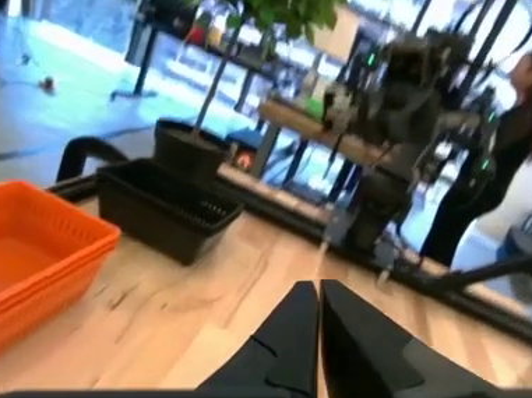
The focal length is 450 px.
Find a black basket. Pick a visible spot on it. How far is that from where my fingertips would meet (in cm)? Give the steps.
Where the fingertips would meet: pixel (317, 302), depth ≈ 11.0 cm
Black basket: pixel (164, 210), depth ≈ 52.1 cm
Ahead = object depth − fingertip depth = 52.1 − 11.0 = 41.1 cm
Right of the fingertips ≈ -13.8 cm
Down from the fingertips ≈ -3.4 cm
Total distance = √(ahead² + right² + down²) = √(41.1² + (-13.8)² + (-3.4)²) = 43.5 cm
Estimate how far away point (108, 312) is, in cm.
40.9
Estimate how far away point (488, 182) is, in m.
2.126
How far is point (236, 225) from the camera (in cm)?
69.9
